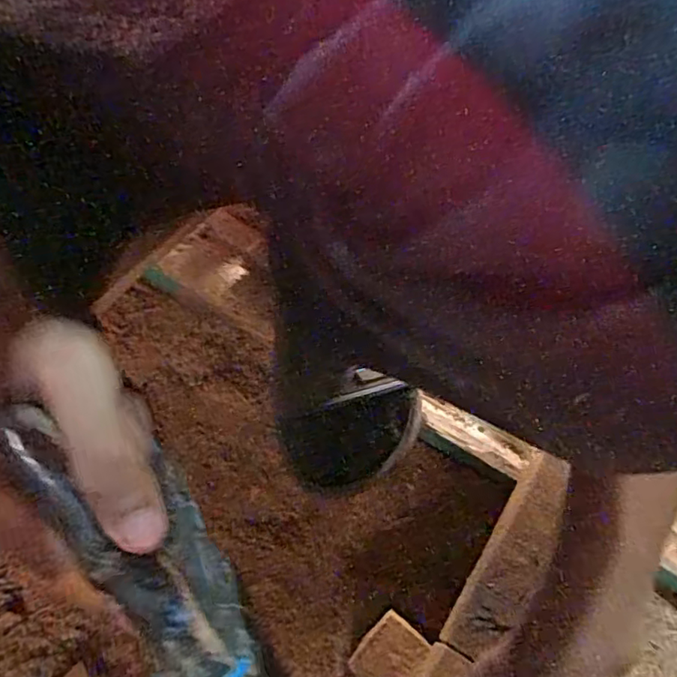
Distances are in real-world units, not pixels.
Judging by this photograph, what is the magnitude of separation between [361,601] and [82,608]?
21.1 centimetres

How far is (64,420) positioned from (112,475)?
0.073 ft

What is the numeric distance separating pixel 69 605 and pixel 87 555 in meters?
0.319

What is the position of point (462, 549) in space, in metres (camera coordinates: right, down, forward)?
(0.097, 0.166, 0.446)

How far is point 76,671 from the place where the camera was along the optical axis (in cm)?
43.8

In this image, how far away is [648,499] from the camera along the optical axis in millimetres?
471

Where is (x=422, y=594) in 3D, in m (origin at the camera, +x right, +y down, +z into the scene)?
(0.066, 0.199, 0.445)

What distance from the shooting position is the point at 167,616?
20.0 centimetres

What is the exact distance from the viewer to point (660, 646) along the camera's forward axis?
415 mm

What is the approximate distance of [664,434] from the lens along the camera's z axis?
47.6 cm

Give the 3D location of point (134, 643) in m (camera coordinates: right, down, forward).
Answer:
(-0.150, 0.230, 0.443)

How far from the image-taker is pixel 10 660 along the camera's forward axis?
1.439 feet

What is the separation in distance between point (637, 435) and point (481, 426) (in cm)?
13.8

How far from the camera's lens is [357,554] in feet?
1.538

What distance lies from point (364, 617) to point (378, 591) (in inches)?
0.85

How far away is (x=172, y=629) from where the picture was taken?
19.9cm

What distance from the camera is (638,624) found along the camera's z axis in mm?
425
